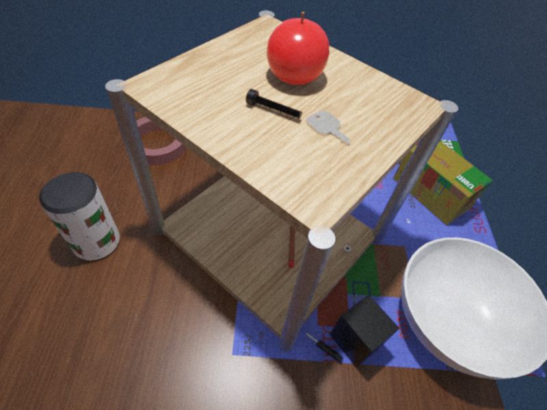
**Question:** Determine whether the can near x=80, y=214 or pixel x=288, y=264 is closer to the camera.
**Answer:** can near x=80, y=214

**Question:** How far away does the pen near x=291, y=247 sit from the point where this was shot, in m? Leave out the unit.
**Answer:** 0.548

**Question:** Give the depth of pixel x=72, y=336 relative to the camera. [m] Leave out the unit.
**Answer:** 0.470

**Question:** Please tell me the depth of the bowl near x=475, y=309 as seen from the camera. [m] Leave out the unit.
**Answer:** 0.529

**Question:** Pixel x=99, y=276 — depth, in m? Leave out the unit.
**Answer:** 0.522

**Question:** Let me know whether pixel x=531, y=293 is farther from the camera than 0.3 meters. True or false?
**Answer:** true

